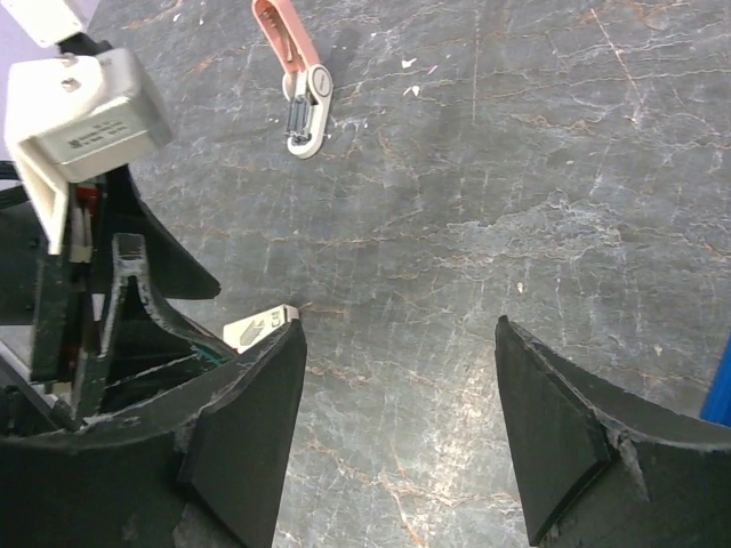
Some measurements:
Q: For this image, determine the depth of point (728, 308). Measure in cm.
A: 20.6cm
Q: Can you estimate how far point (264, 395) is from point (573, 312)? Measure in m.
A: 0.185m
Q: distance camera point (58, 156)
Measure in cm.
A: 17.7cm
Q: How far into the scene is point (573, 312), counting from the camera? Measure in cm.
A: 24.2cm
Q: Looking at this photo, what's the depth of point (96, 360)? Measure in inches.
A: 8.7in
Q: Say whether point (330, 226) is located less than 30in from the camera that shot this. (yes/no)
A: yes
